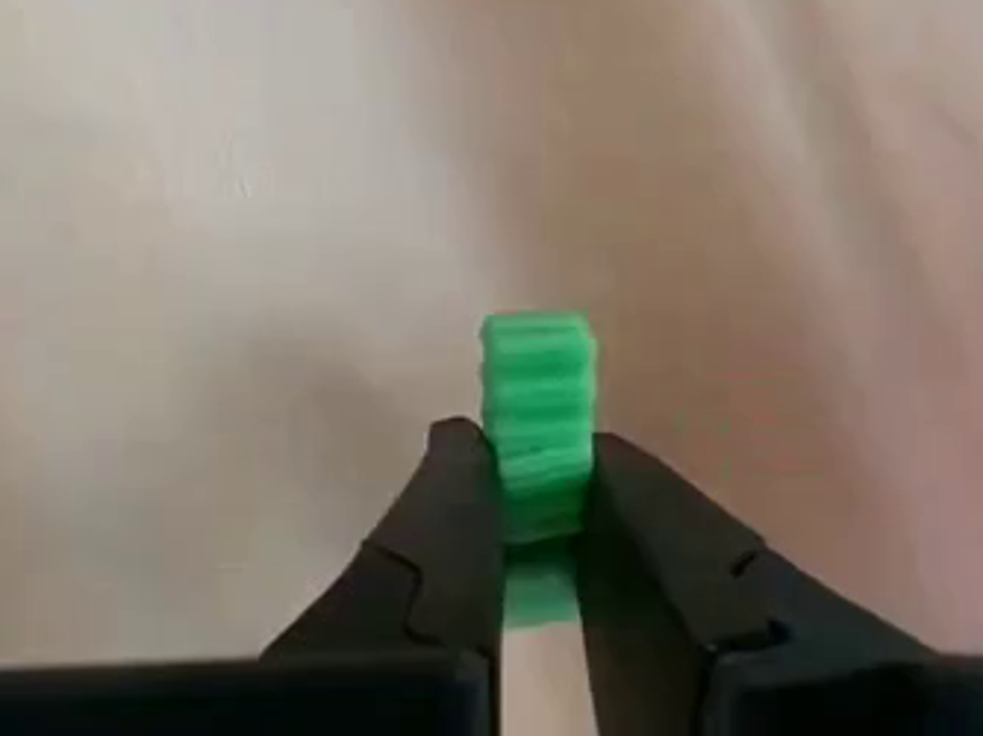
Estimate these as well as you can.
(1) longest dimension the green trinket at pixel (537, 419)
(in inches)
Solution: 1.2 inches
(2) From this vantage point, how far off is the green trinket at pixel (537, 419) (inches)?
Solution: 3.8 inches
